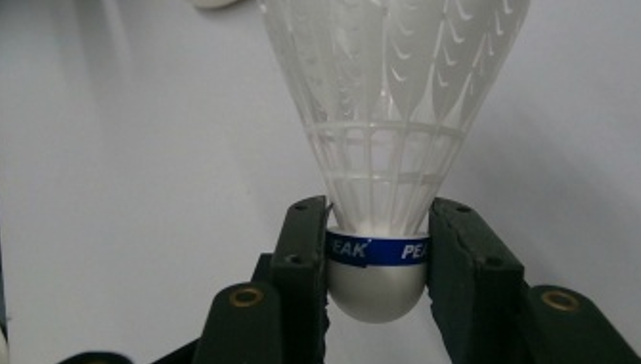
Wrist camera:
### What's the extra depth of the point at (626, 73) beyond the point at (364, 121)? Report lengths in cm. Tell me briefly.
About 10.4 cm.

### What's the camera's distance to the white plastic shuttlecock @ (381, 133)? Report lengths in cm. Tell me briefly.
The white plastic shuttlecock @ (381, 133) sits about 7.4 cm away.

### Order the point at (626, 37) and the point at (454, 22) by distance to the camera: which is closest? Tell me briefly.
That would be the point at (454, 22).

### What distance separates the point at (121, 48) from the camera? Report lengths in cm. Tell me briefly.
The depth is 27.9 cm.

